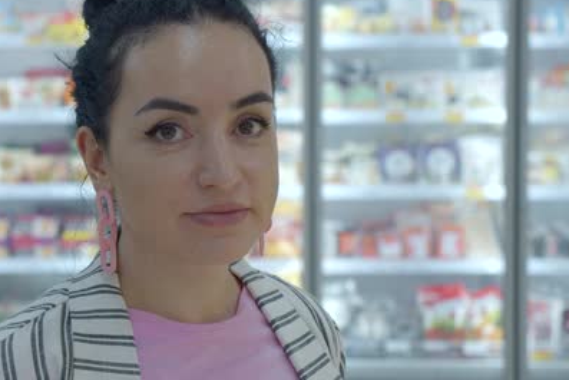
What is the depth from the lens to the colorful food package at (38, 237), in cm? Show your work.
Opposite edges: (10, 234), (59, 234)
Physical size parallel to the image plane ≈ 21.7 cm
Size in pixels = 59 - 10 = 49 px
Focal length ≈ 790 px
Depth = focal length · physical size / size in pixels = 790 · 21.7 / 49 = 349.9 cm
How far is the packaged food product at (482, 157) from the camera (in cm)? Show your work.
Opposite edges: (480, 135), (480, 186)
Physical size parallel to the image plane ≈ 22.7 cm
Size in pixels = 186 - 135 = 51 px
Depth = focal length · physical size / size in pixels = 790 · 22.7 / 51 = 351.6 cm
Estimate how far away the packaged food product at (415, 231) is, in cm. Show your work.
Opposite edges: (413, 210), (413, 258)
Physical size parallel to the image plane ≈ 21.7 cm
Size in pixels = 258 - 210 = 48 px
Depth = focal length · physical size / size in pixels = 790 · 21.7 / 48 = 357.1 cm
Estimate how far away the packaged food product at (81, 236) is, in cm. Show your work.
Opposite edges: (78, 216), (78, 258)
Physical size parallel to the image plane ≈ 18.9 cm
Size in pixels = 258 - 216 = 42 px
Depth = focal length · physical size / size in pixels = 790 · 18.9 / 42 = 355.5 cm
